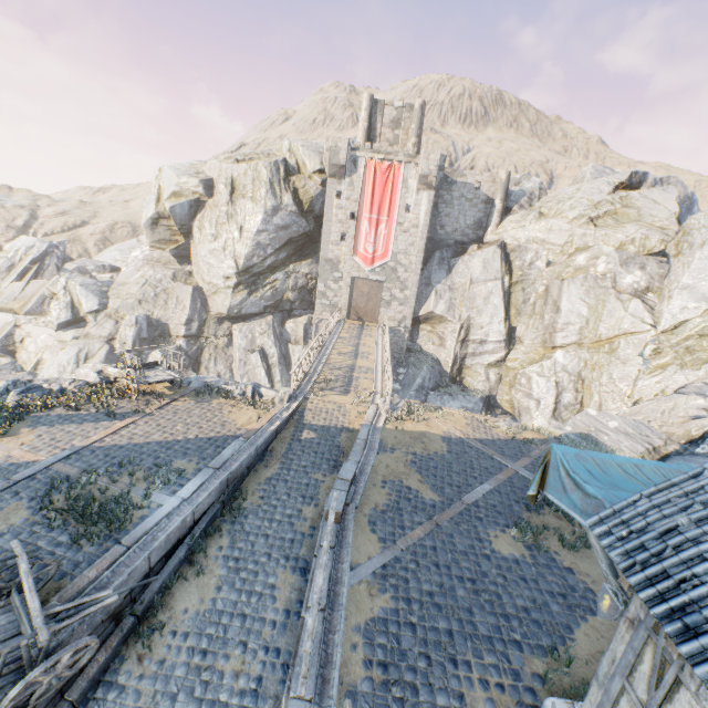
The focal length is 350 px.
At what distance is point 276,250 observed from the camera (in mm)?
32219

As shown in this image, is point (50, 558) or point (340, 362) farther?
point (340, 362)

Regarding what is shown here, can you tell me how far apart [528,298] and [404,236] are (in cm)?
1164

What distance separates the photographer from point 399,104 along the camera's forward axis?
107ft

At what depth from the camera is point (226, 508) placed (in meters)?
10.4

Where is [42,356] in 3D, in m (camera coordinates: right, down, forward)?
(-26.82, 0.24, 30.48)

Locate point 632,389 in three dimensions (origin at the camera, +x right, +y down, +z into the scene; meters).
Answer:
(16.33, 2.11, 20.78)

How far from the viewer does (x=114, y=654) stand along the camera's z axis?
23.2 ft

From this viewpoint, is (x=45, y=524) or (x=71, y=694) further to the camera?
(x=45, y=524)

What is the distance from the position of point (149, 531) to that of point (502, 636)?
7665mm

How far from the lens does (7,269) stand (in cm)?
3472

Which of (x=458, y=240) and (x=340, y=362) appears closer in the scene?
(x=340, y=362)

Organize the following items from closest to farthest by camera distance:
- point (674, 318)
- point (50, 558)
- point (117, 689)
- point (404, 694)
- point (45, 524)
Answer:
point (404, 694), point (50, 558), point (117, 689), point (45, 524), point (674, 318)

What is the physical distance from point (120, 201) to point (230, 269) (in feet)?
169

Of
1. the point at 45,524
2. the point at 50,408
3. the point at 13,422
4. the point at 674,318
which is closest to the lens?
the point at 45,524

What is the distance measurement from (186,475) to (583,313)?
2612 centimetres

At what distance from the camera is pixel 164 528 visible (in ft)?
26.8

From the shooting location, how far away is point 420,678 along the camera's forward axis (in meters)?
5.95

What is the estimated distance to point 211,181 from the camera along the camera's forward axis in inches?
1356

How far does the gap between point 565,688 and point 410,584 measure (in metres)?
2.97

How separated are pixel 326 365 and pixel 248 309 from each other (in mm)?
16138

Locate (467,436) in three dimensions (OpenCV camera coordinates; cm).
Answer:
(458, 333, 1429)

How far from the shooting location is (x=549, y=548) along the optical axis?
8906 mm
